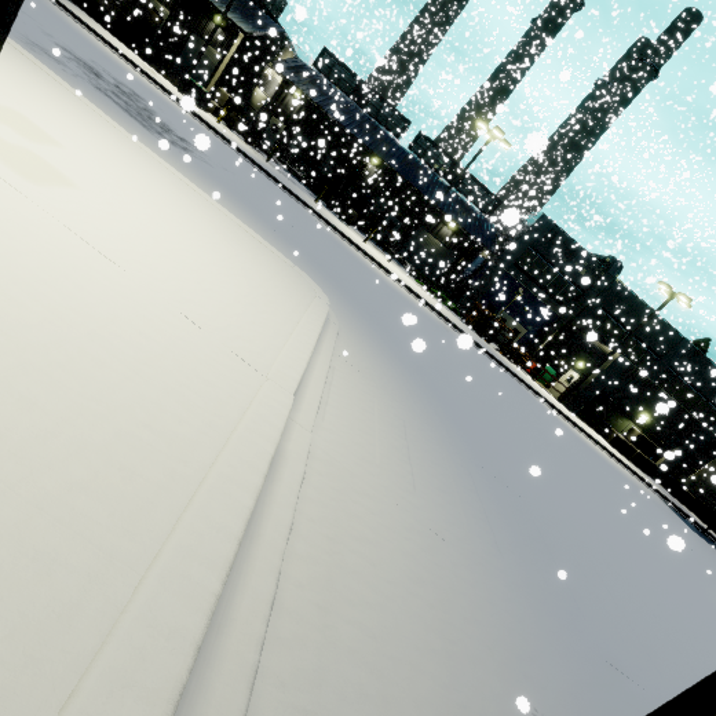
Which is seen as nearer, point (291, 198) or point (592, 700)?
point (592, 700)

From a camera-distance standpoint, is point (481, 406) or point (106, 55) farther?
point (106, 55)

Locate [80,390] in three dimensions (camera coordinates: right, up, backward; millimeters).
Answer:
(-1684, -192, -2588)

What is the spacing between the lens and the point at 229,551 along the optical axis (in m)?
2.44

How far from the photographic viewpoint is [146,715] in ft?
5.31

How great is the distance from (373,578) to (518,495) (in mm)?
5423

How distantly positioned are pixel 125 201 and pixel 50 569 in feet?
16.6

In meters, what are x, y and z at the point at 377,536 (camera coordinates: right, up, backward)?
(0.17, -1.61, -4.11)

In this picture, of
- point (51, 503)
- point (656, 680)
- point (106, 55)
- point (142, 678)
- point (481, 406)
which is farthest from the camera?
point (106, 55)

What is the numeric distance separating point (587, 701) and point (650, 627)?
407 centimetres

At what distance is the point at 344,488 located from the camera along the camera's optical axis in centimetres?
433

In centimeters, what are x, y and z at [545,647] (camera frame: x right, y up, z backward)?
(185, -286, -466)

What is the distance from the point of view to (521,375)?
28142mm

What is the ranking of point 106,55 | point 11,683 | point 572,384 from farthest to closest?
point 572,384, point 106,55, point 11,683

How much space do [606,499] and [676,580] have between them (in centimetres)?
289

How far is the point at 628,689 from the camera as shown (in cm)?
526

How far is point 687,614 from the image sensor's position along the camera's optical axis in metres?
9.83

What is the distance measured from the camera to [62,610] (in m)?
1.71

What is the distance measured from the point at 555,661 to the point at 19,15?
63.1 feet

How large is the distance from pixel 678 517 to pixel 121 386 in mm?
31485

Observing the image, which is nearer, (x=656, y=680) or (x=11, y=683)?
(x=11, y=683)

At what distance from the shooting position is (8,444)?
2042 millimetres

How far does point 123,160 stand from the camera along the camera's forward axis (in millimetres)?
6821
